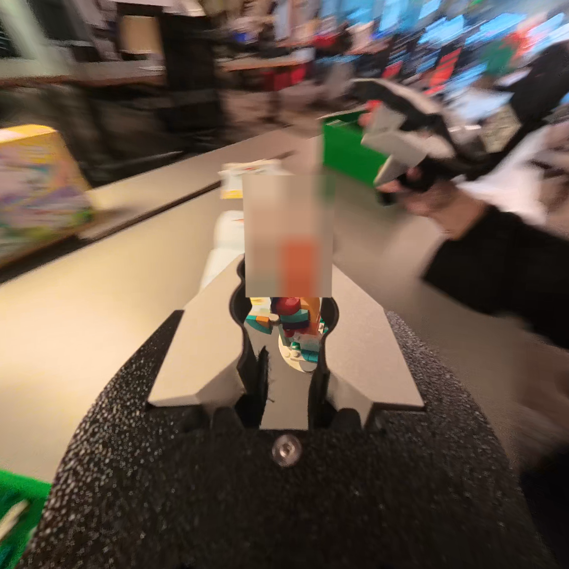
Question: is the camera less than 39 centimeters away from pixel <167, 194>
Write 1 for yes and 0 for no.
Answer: 0

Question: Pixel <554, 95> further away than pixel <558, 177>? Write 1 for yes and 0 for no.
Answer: 0

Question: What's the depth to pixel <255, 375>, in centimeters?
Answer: 25.3 centimeters.

